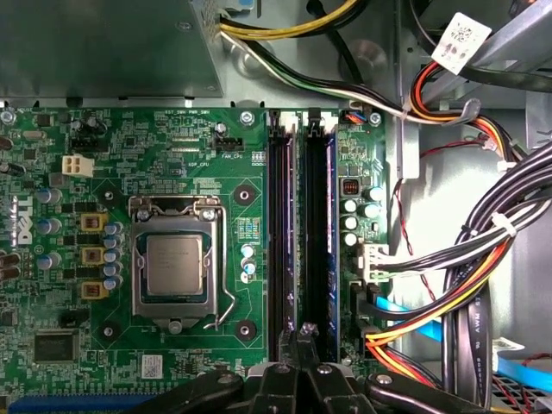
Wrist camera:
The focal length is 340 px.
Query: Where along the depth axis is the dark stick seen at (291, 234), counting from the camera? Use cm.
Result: Its depth is about 18.6 cm.
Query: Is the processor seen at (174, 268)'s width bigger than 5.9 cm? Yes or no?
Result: no
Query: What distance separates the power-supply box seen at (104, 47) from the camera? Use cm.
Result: Its depth is about 14.2 cm.
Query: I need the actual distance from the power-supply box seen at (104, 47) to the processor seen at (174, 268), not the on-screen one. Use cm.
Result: About 11.0 cm, straight-line.
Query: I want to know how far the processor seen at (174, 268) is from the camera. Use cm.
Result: 18.4 cm from the camera.
